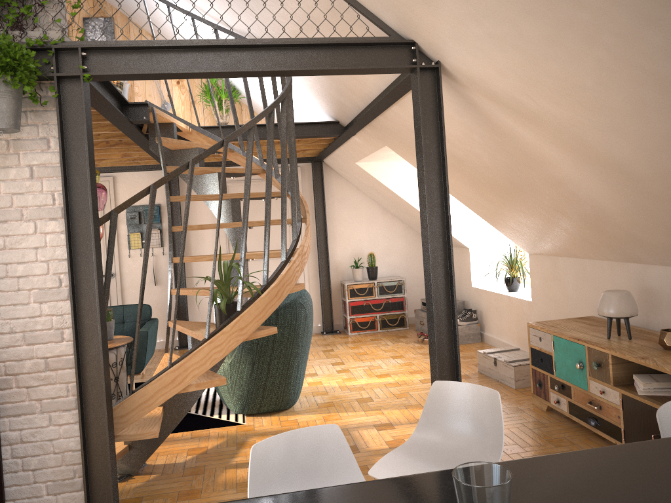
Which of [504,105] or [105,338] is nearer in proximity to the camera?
[105,338]

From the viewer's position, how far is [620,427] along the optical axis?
3.47m

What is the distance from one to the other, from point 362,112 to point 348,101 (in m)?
0.15

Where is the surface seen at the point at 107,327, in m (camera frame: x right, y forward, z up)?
(-2.00, 5.10, -0.88)

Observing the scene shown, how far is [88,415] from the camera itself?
300 centimetres

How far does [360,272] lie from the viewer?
7.77 m

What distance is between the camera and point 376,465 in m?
2.11

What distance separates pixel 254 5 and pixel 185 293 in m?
2.17

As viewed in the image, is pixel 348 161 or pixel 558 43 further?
pixel 348 161

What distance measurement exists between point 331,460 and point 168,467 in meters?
2.34

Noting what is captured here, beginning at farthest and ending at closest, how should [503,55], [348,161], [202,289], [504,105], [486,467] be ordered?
1. [348,161]
2. [202,289]
3. [504,105]
4. [503,55]
5. [486,467]

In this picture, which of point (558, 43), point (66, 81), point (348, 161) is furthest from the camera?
point (348, 161)

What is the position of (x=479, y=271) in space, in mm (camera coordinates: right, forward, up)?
(1754, 7082, -545)

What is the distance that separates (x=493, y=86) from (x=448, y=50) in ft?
1.02

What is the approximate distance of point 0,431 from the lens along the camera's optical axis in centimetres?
297

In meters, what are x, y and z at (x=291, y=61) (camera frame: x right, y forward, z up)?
(-0.24, 3.18, 0.90)

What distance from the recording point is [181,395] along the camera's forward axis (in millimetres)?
3714

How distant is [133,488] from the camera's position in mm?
3489

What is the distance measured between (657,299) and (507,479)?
344 centimetres

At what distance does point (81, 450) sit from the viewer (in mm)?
2942

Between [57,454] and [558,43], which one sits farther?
[57,454]

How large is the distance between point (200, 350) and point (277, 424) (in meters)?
1.45

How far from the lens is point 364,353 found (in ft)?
21.7
